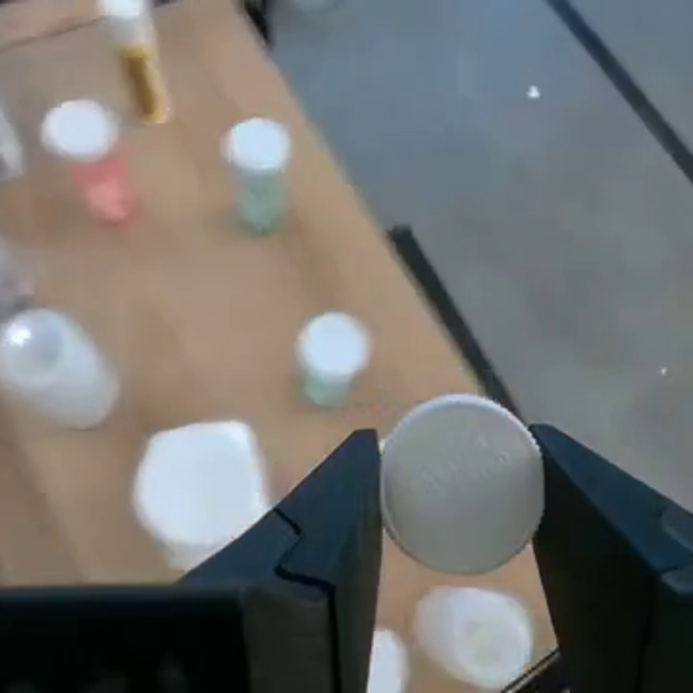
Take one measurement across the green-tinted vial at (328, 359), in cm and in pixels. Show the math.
True size ≈ 2.7 cm
Edges: (297, 359), (368, 359)
Size in pixels = 368 − 297 = 71 px
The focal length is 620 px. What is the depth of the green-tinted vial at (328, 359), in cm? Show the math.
Distance from the camera = focal length × true size / size in pixels = 620 × 2.7 / 71 = 23.6 cm
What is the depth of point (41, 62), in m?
0.325
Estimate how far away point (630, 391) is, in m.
1.435
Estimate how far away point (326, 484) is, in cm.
8.2
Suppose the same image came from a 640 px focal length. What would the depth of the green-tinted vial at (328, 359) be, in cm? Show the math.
Distance from the camera = focal length × true size / size in pixels = 640 × 2.7 / 71 = 24.3 cm
